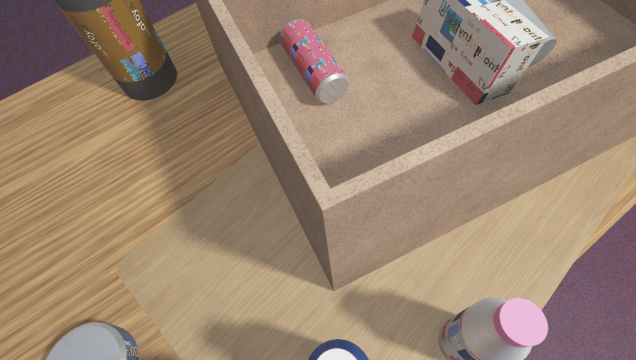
Query: Where along the depth axis is the can at pixel <314, 61>, counting from the camera? Use a full sentence.
Result: The can at pixel <314, 61> lies at roughly 50.4 cm from the camera.
Query: In this picture, how far from the camera is the box at pixel <478, 42>? Use a full sentence.
Result: The range from the camera to the box at pixel <478, 42> is 46.3 cm.
Query: I want to know how far point <110, 29> is from the camera. Use a full sentence.
Result: The distance between the lens and point <110, 29> is 45.6 cm.
Query: Where along the depth axis is point <303, 14>, counting from the camera? Use a full sentence.
Result: The camera is separated from point <303, 14> by 57.6 cm.
Query: If I drew a straight line from the bottle at pixel <492, 333> to the can at pixel <314, 61>, how long would it be? Use a full sentence.
Result: From the bottle at pixel <492, 333> to the can at pixel <314, 61> it is 38.3 cm.
Query: Depth estimate for point <91, 60>, please. Use a full sentence.
Result: In camera coordinates, point <91, 60> has a depth of 61.8 cm.
Query: Camera-to-point <347, 274> range? Use a full sentence.
Result: Point <347, 274> is at a depth of 37.4 cm.
Query: i need the depth for the bottle at pixel <492, 333>
Use a full sentence.
Result: The bottle at pixel <492, 333> has a depth from the camera of 26.4 cm.
